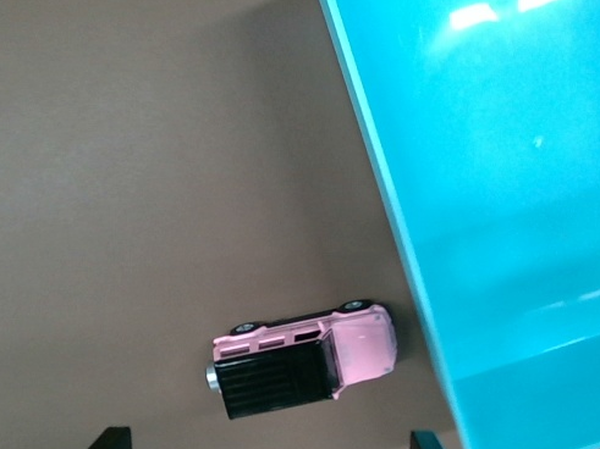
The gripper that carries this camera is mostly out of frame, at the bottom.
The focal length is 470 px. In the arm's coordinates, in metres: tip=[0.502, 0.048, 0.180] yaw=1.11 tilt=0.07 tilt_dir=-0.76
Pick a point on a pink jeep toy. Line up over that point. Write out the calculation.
Pink jeep toy: pixel (287, 362)
Where the gripper would land: (293, 303)
Error right in the picture ≈ -0.003 m
Error up in the picture ≈ -0.026 m
Picture right, in the arm's axes = (cos(yaw), sin(yaw)) = (cos(1.11), sin(1.11)) = (0.445, 0.896)
Picture up, in the arm's axes = (-sin(yaw), cos(yaw)) = (-0.896, 0.445)
Move = error right × picture right + error up × picture up = -0.003 × (0.445, 0.896) + (-0.026) × (-0.896, 0.445) = (0.022, -0.014) m
New position = tip + move = (0.502, 0.048) + (0.022, -0.014) = (0.524, 0.034) m
Distance to move = √(0.022² + (-0.014)²) = 0.026 m
Lined up to begin with (within 0.02 m)? 0.026 ≥ 0.02, so no
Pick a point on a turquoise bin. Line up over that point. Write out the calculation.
Turquoise bin: pixel (524, 100)
Where the gripper would land: (293, 303)
Error right in the picture ≈ 0.157 m
Error up in the picture ≈ 0.140 m
Picture right, in the arm's axes = (cos(yaw), sin(yaw)) = (cos(1.11), sin(1.11)) = (0.445, 0.896)
Picture up, in the arm's axes = (-sin(yaw), cos(yaw)) = (-0.896, 0.445)
Move = error right × picture right + error up × picture up = 0.157 × (0.445, 0.896) + 0.140 × (-0.896, 0.445) = (-0.056, 0.203) m
New position = tip + move = (0.502, 0.048) + (-0.056, 0.203) = (0.446, 0.251) m
Distance to move = √((-0.056)² + 0.203²) = 0.211 m
Lined up to begin with (within 0.02 m)? 0.211 ≥ 0.02, so no
